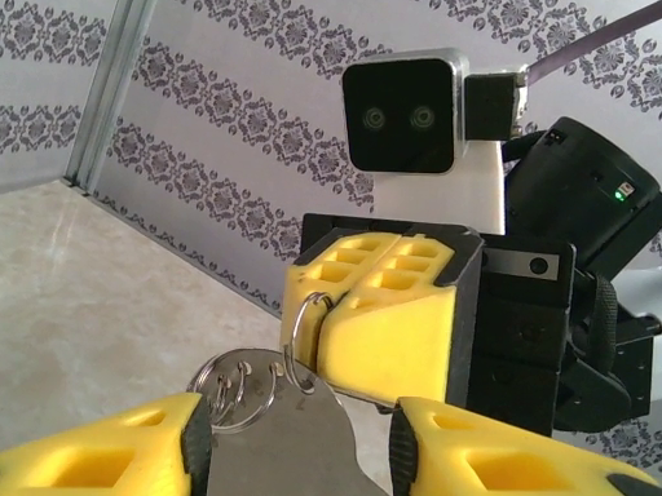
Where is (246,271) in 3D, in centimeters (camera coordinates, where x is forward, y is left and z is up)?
(79.6, 13.4, -3.7)

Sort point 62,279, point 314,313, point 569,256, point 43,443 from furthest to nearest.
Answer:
point 62,279 → point 569,256 → point 314,313 → point 43,443

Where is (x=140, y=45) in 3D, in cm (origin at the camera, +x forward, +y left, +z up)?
(73.7, 28.7, 30.5)

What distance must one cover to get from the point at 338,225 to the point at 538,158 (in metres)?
0.110

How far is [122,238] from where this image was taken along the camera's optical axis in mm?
684

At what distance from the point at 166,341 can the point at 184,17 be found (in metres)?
0.466

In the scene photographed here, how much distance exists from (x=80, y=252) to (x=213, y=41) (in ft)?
1.143

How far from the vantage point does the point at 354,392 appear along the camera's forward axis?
12.6 centimetres

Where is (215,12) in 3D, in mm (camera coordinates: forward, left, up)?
(698, 163, 333)

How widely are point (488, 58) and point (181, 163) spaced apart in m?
0.460

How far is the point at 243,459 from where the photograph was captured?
4.55 inches

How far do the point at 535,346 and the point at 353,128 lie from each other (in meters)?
0.100

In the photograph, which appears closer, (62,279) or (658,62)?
(62,279)

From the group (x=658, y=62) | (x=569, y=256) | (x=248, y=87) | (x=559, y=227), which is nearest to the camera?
(x=569, y=256)

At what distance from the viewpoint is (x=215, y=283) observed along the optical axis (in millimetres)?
698

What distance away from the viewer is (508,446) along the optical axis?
0.074 meters

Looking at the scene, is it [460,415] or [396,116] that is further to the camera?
[396,116]

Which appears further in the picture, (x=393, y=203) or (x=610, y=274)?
(x=610, y=274)

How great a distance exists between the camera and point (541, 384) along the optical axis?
17.5 centimetres

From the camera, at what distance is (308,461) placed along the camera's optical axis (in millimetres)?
121

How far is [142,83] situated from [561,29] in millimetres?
579

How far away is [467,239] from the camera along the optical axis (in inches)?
6.53

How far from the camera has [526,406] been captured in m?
0.176
